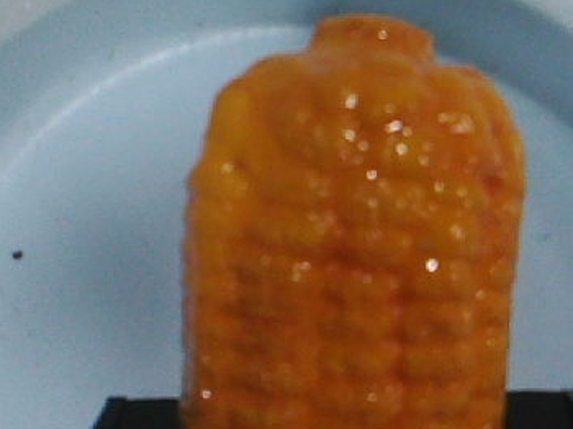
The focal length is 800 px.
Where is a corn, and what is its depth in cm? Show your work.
Location: (357, 184)
Edge pixels: (187, 328), (508, 335)
Span in the image = √((508 - 187)² + (335 - 328)²) = 321 px
True span ≈ 3.7 cm
Distance from the camera = focal length × true span / span in the image = 800 × 3.7 / 321 = 9.2 cm
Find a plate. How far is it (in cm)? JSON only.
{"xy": [7, 290], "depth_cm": 16.9}
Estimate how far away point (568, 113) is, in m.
0.163
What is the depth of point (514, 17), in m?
0.154
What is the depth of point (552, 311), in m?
0.165
